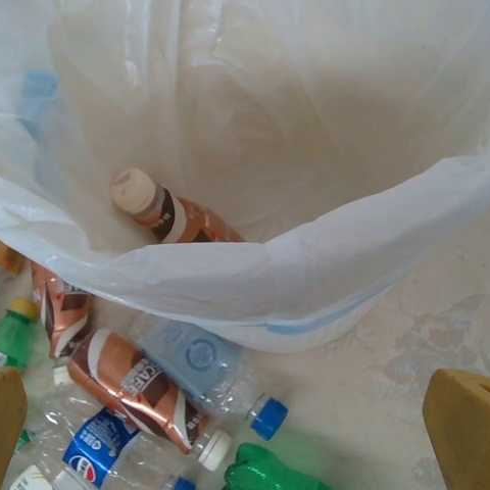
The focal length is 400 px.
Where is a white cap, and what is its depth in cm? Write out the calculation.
Position in the image: (132, 188)
Edge pixels: (117, 176), (148, 207)
Size in the image = √((148 - 117)² + (207 - 176)²) = 44 px
Actual size ≈ 3.3 cm
Distance = focal length × actual size / size in the image = 400 × 3.3 / 44 = 30.0 cm
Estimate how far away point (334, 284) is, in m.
0.12
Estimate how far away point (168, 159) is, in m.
0.35
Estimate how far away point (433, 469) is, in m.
0.33
